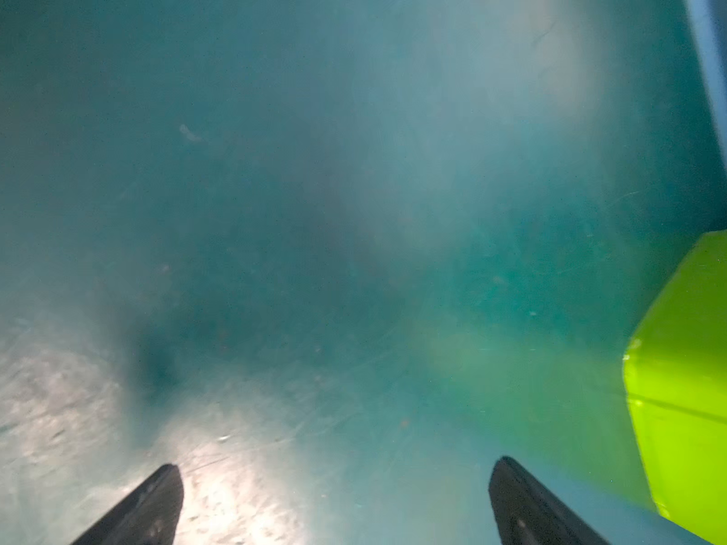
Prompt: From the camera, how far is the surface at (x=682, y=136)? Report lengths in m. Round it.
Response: 0.33 m

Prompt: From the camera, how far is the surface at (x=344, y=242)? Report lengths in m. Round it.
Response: 0.15 m

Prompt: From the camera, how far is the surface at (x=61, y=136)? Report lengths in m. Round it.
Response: 0.10 m

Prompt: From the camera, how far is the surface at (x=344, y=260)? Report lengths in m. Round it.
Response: 0.15 m

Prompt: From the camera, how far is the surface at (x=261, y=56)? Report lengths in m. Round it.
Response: 0.13 m

